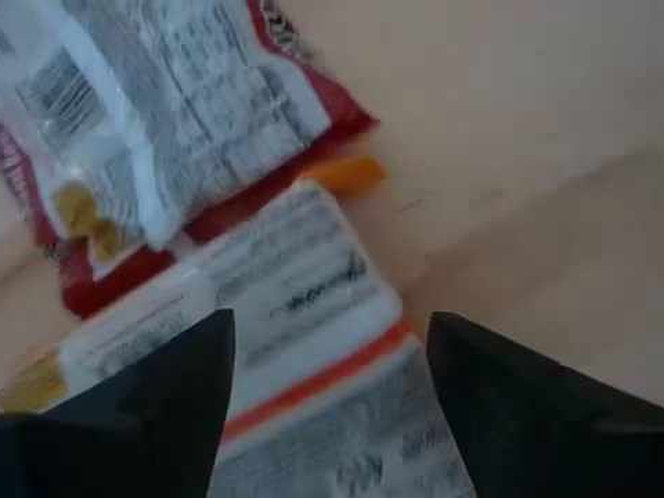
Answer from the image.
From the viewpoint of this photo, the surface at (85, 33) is 12.3 cm away.
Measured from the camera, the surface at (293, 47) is 12.4 cm away.
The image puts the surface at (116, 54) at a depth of 12.4 cm.
